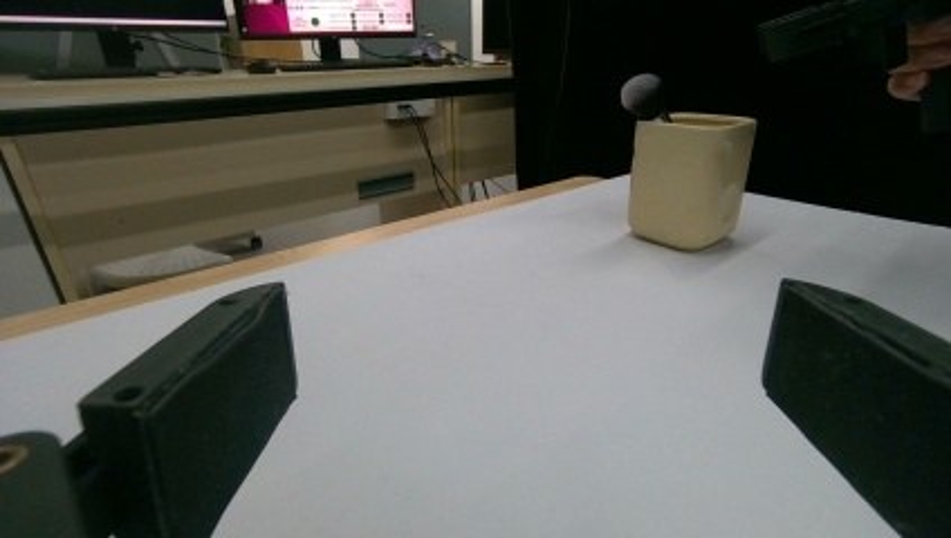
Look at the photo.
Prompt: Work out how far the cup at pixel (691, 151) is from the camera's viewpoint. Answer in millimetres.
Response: 394 millimetres.

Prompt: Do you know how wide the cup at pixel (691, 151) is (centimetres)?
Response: 9.7 centimetres.

